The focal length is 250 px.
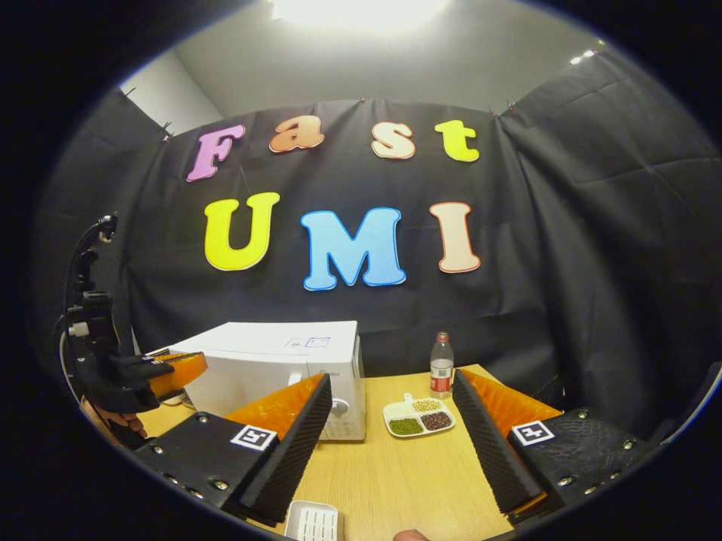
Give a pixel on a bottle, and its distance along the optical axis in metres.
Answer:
(441, 366), 0.544 metres

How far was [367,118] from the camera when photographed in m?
0.868

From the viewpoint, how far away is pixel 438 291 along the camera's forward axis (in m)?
0.792

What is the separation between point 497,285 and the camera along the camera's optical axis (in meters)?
0.787

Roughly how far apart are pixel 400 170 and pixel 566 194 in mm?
635

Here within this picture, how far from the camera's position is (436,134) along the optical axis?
2.830 ft

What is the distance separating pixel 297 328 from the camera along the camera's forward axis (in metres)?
0.603

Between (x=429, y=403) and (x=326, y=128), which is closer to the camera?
(x=429, y=403)

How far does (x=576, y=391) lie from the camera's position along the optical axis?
46.5cm

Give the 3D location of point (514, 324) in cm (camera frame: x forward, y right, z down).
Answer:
(72.8, 55.7, 22.4)

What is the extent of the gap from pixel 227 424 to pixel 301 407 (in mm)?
42

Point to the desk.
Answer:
(401, 473)

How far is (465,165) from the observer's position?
845mm

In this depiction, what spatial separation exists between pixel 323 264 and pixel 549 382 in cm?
98.1

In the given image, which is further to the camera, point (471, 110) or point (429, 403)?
point (471, 110)

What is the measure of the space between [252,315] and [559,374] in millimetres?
1157

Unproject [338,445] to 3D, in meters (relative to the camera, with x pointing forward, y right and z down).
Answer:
(0.368, -0.060, 0.405)

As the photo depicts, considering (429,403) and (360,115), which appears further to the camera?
(360,115)

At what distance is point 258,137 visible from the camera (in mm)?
834
